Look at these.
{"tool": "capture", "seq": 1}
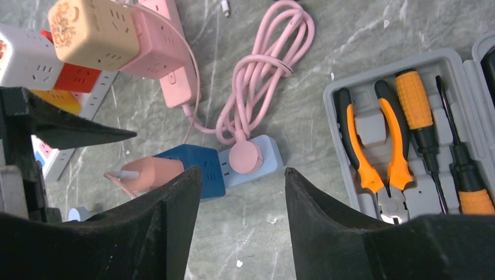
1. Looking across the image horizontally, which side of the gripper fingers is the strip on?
right
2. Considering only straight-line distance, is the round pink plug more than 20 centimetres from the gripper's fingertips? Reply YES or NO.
NO
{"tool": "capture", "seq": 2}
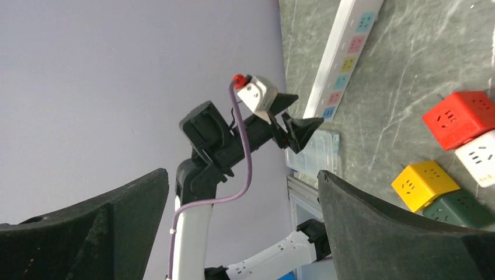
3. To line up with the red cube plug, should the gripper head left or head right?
right
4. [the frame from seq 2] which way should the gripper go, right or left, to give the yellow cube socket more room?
left
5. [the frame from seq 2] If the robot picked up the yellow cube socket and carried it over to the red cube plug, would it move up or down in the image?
up
